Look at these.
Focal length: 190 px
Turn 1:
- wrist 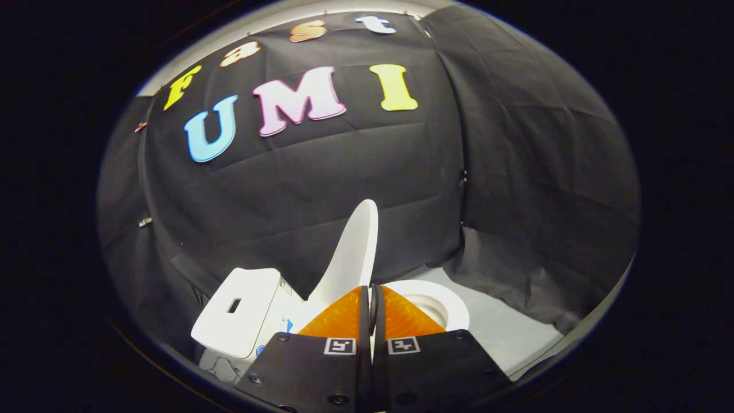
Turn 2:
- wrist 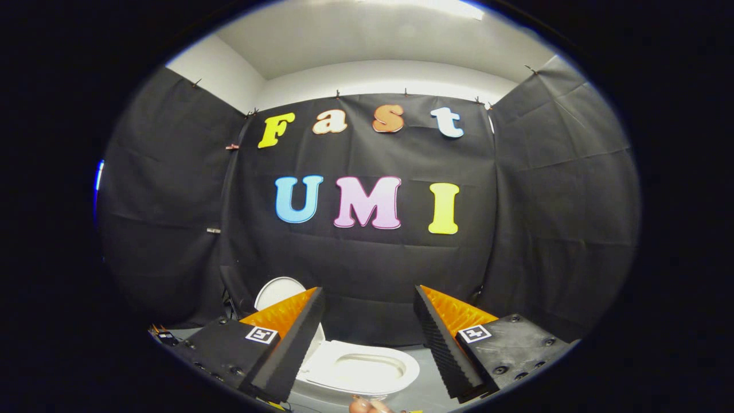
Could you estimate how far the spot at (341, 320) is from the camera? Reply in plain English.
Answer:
92.4 centimeters or so.
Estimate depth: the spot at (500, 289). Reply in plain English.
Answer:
72.6 centimeters from the camera.
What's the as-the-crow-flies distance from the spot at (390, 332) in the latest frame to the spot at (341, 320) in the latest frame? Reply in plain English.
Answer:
Approximately 29.5 centimeters.
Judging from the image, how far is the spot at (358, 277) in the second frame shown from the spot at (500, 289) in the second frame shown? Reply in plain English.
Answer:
Estimated: 76.2 centimeters.
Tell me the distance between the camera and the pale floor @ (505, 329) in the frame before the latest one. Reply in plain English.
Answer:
It's roughly 41.1 centimeters from the lens.
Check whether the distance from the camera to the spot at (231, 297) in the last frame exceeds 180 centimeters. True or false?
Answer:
false
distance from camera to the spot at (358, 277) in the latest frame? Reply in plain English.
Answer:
That's 94.1 centimeters.
